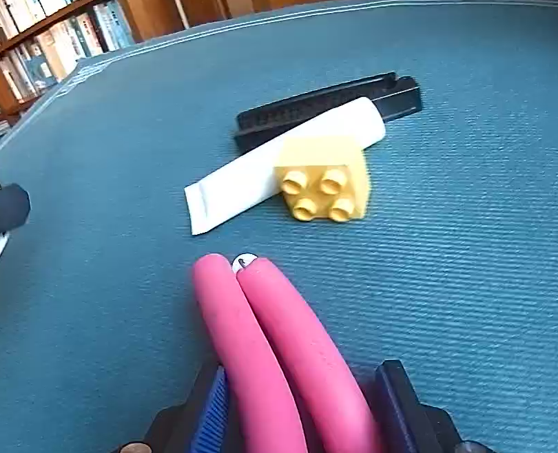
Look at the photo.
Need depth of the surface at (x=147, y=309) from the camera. 17 centimetres
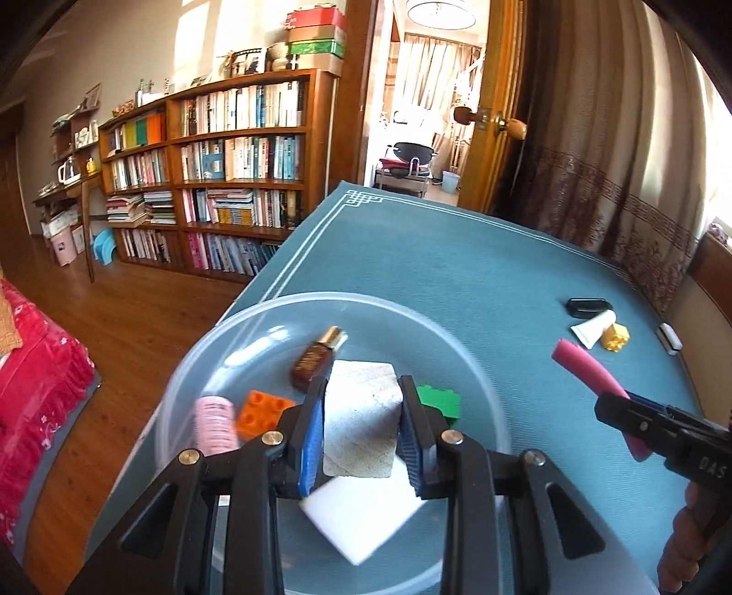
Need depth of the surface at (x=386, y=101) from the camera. 305 centimetres
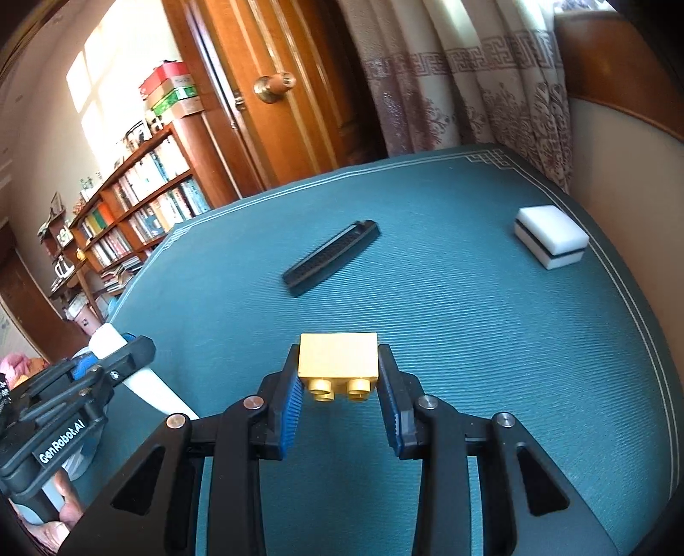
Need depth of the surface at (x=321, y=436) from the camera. 14 centimetres
